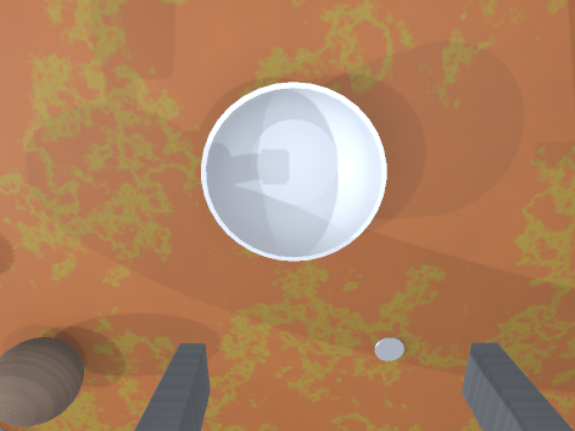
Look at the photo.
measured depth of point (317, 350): 334 mm.
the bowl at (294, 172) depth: 269 mm.
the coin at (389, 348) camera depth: 329 mm.
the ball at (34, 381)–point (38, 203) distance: 132 mm.
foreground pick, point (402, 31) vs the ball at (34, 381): Point (402, 31).
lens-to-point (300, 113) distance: 250 mm.
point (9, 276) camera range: 313 mm.
